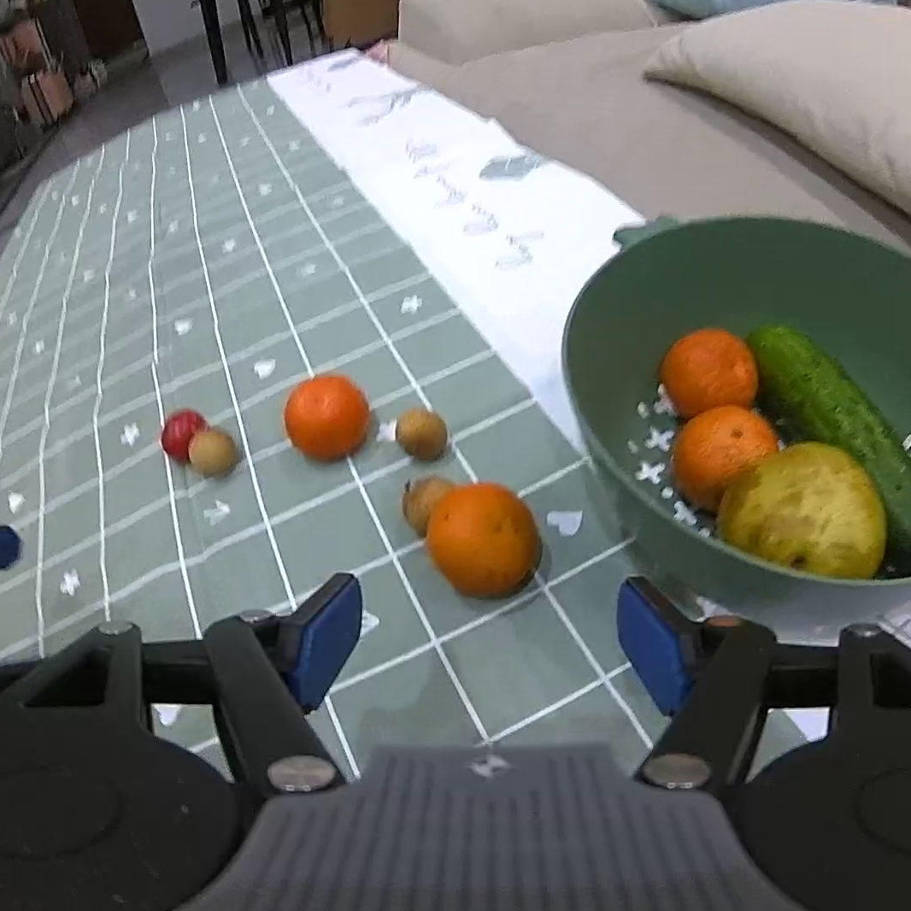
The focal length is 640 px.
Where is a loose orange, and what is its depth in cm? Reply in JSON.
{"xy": [484, 541], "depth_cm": 23.5}
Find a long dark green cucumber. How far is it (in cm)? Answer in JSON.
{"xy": [843, 417], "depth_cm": 23.4}
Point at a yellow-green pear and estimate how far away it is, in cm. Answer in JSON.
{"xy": [801, 511], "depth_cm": 18.6}
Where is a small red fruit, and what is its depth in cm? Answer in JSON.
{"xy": [181, 431], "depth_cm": 31.7}
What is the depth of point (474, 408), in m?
0.33
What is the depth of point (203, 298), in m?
0.44
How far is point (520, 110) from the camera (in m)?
0.59
